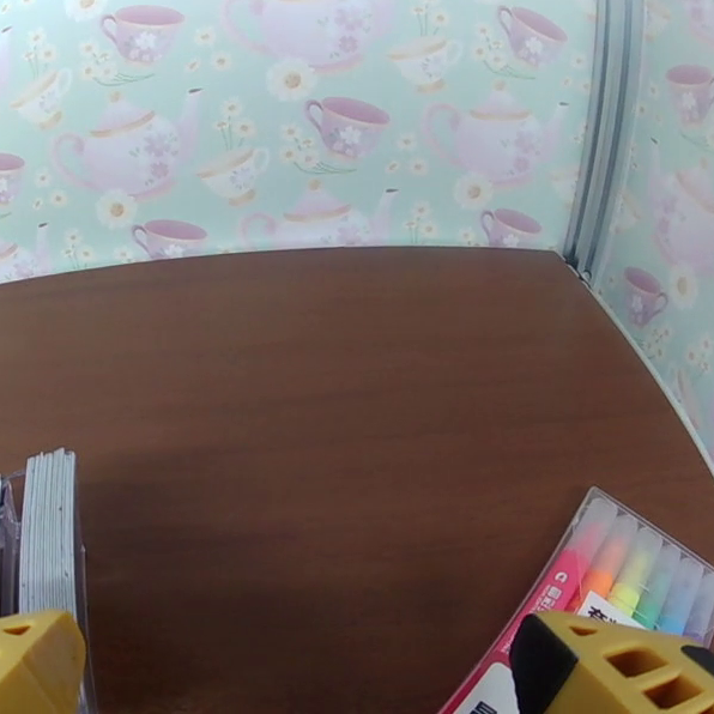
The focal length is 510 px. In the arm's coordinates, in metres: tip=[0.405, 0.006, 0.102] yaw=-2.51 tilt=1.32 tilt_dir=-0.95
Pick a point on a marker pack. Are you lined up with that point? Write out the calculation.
Marker pack: at (616, 568)
Going straight down, the gripper lands: below the picture
Gap right in the picture ≈ 0.126 m
Gap up in the picture ≈ 0.044 m
Picture right, in the arm's axes = (cos(yaw), sin(yaw)) = (cos(-2.51), sin(-2.51)) = (-0.807, -0.590)
Picture up, in the arm's axes = (-sin(yaw), cos(yaw)) = (0.590, -0.807)
Move = gap right · picture right + gap up · picture up = 0.126 · (-0.807, -0.590) + 0.044 · (0.590, -0.807) = (-0.076, -0.110) m
New position = tip + move = (0.405, 0.006) + (-0.076, -0.110) = (0.329, -0.104) m
Length of the move = √((-0.076)² + (-0.110)²) = 0.134 m
Lined up (within 0.02 m)? 0.134 ≥ 0.02, so no
